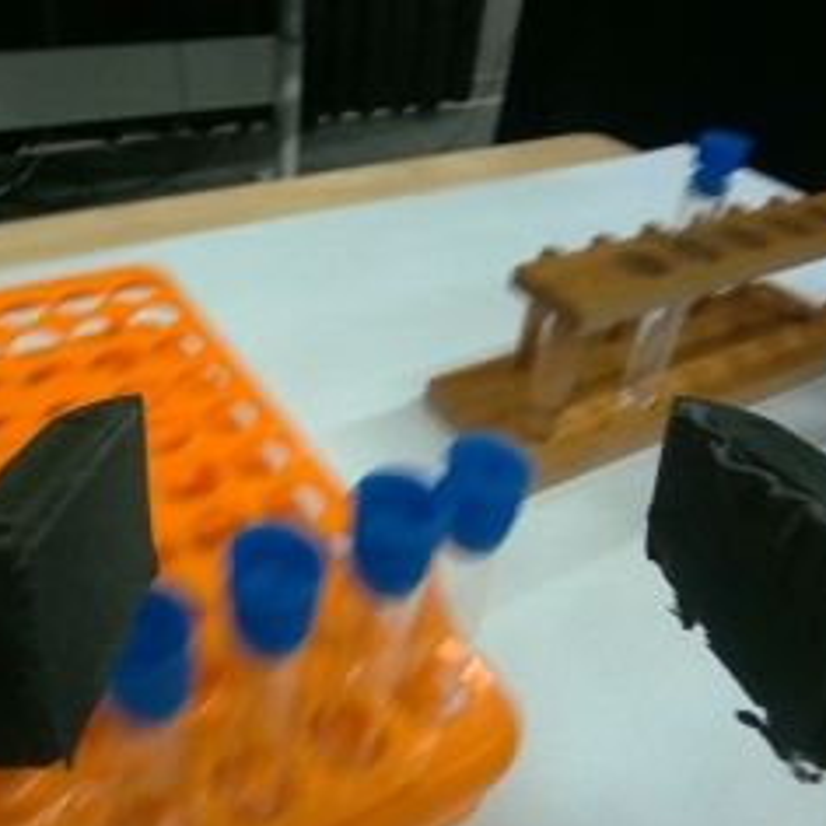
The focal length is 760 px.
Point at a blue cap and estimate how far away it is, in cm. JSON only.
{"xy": [278, 565], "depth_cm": 11.7}
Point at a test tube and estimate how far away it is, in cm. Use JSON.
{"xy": [722, 145], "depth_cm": 26.8}
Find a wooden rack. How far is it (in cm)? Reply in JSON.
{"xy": [761, 341], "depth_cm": 38.0}
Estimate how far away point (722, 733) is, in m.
0.227
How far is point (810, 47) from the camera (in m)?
1.013
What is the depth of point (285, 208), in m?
0.540
